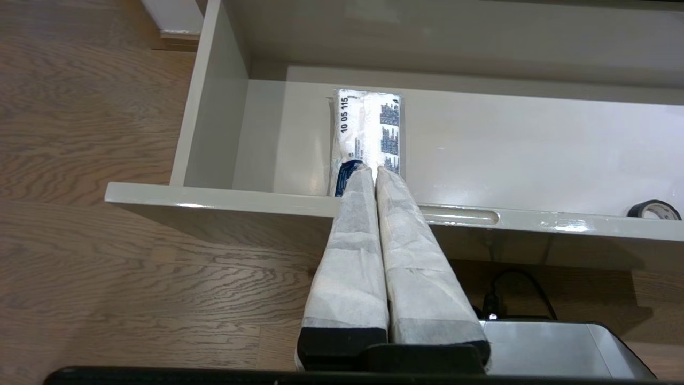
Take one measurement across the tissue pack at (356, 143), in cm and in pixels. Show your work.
Real size ~ 9.7 cm
Opposite edges: (333, 142), (399, 145)
Size in pixels = sqrt((399 - 333)**2 + (145 - 142)**2) = 66 px
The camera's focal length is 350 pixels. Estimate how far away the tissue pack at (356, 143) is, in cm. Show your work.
Depth = focal length * real size / size in pixels = 350 * 9.7 / 66 = 51.4 cm
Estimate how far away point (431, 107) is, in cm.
57.2
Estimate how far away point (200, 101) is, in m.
0.390
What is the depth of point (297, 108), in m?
0.567
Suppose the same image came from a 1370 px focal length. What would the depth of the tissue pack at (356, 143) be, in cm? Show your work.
Depth = focal length * real size / size in pixels = 1370 * 9.7 / 66 = 201.3 cm
